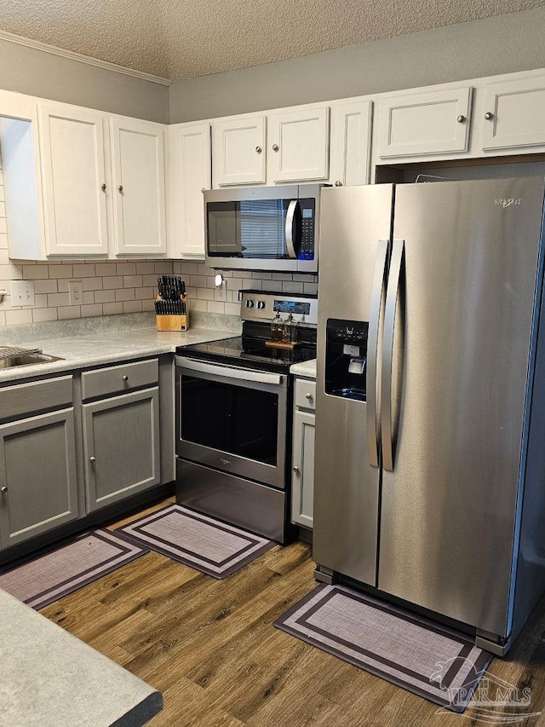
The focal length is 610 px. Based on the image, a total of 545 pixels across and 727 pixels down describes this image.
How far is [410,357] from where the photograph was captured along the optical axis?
7.45 feet

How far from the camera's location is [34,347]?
323 cm

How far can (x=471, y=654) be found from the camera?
2.27 metres

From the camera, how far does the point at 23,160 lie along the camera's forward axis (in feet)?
10.0

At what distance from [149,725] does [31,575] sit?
1091 millimetres

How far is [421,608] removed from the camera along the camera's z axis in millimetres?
2494

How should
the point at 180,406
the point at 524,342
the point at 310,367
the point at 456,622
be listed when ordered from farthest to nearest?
the point at 180,406 → the point at 310,367 → the point at 456,622 → the point at 524,342

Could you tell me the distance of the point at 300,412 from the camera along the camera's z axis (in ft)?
9.51

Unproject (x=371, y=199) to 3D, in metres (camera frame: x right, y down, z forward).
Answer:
(0.37, -0.62, 2.30)

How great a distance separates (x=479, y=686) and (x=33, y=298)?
111 inches

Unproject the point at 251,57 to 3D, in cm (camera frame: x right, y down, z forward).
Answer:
(-11, -167, 334)

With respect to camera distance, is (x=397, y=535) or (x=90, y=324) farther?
(x=90, y=324)

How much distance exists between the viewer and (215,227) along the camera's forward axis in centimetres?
338

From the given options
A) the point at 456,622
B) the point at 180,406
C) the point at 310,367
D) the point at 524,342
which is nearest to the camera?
the point at 524,342

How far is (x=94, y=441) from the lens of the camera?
121 inches

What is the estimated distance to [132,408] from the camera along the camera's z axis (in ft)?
10.7

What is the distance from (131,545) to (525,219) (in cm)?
230

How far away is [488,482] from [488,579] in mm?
370

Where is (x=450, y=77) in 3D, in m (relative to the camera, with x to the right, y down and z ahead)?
(0.83, -1.33, 2.85)

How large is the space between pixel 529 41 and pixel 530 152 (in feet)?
1.80

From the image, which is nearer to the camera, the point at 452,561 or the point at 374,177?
the point at 452,561

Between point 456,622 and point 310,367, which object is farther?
point 310,367

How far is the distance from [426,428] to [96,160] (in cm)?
224
